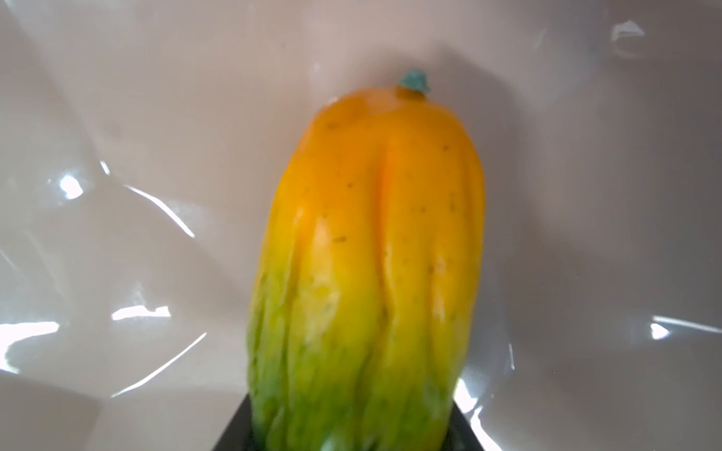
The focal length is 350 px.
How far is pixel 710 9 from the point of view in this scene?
8.3 centimetres

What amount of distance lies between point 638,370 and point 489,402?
0.138ft

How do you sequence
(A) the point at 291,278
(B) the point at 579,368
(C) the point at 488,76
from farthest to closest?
(B) the point at 579,368 → (C) the point at 488,76 → (A) the point at 291,278

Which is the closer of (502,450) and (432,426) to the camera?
(432,426)

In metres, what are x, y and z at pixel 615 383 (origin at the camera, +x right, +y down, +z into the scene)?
(0.074, 0.043, 0.111)

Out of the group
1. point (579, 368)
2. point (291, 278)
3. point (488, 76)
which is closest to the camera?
point (291, 278)

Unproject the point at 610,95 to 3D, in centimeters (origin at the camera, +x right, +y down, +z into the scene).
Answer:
(6.2, -3.1, 8.9)

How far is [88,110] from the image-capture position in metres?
0.080

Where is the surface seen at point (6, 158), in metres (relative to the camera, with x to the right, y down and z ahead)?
(-0.085, -0.015, 0.077)

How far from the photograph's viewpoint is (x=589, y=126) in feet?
0.298

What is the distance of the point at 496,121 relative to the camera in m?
0.090

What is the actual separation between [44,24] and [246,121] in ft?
0.172

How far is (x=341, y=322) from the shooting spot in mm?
63

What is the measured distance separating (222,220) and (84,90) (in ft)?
0.147

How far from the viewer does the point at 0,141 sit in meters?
0.075

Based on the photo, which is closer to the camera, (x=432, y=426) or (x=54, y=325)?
(x=432, y=426)

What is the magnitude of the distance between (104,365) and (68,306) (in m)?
0.021

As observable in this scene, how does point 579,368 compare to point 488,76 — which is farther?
point 579,368

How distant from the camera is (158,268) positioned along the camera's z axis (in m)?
0.101

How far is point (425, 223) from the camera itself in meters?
0.064

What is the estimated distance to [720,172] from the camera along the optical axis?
93mm

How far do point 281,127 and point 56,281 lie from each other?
75mm
